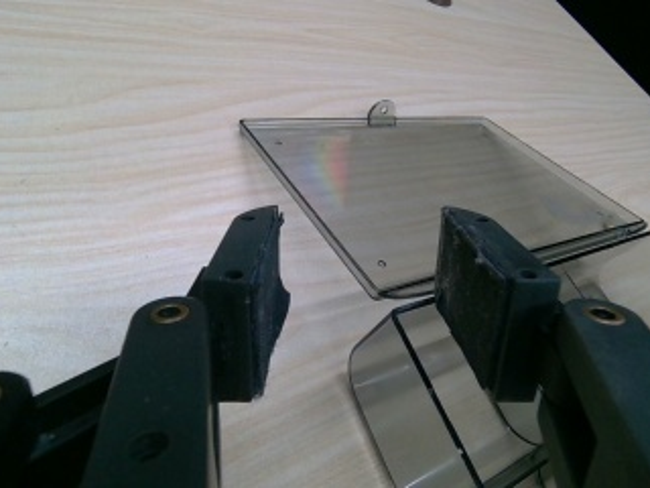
1. Does the camera see the lid @ x=439, y=192 at a greater distance than the box @ x=409, y=397? Reply YES or NO.
YES
2. Does the camera see the spot at x=41, y=39 at a greater distance than the spot at x=634, y=64? Reply YES or NO.
NO
3. Does the camera see the spot at x=474, y=153 at a greater distance than the spot at x=301, y=214? Reply YES or NO.
YES
4. Does the camera see the spot at x=37, y=226 at a greater distance than the spot at x=502, y=169? Reply YES or NO.
NO
